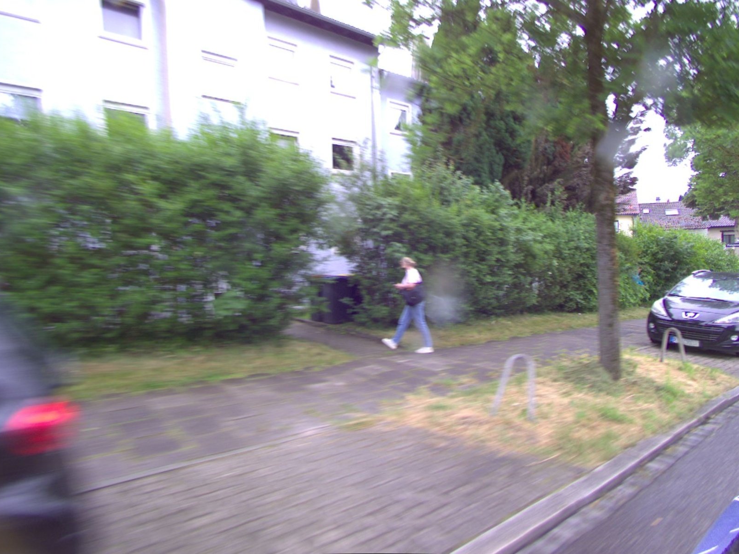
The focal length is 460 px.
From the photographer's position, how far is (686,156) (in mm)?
15620

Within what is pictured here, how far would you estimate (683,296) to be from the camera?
8.82 metres

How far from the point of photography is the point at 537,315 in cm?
1207

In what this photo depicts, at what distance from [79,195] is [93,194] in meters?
0.26

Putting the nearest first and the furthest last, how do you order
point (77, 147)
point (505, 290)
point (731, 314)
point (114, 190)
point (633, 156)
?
point (114, 190)
point (77, 147)
point (731, 314)
point (505, 290)
point (633, 156)

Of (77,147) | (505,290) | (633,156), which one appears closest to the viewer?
(77,147)

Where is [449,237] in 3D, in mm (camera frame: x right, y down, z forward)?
(1589, -755, 9034)

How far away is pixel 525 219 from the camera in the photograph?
12661 millimetres

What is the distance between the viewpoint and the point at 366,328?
9.66 meters

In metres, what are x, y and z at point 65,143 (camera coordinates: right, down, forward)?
(-3.78, -1.60, 5.79)

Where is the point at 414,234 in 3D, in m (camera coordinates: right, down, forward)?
(0.91, -0.82, 9.08)

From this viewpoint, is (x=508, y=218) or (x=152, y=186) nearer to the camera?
(x=152, y=186)

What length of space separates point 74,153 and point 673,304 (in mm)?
10316

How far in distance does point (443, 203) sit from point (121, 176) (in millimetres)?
6789

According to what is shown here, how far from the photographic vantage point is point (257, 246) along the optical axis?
301 inches

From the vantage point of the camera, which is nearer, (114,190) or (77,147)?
(114,190)

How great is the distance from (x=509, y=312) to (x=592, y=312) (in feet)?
11.3

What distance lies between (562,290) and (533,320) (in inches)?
86.8

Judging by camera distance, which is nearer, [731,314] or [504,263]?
[731,314]

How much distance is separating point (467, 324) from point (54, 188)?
791cm

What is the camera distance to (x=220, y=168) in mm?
6647

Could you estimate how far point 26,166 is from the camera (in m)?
5.54

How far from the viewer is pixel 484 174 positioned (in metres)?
11.6
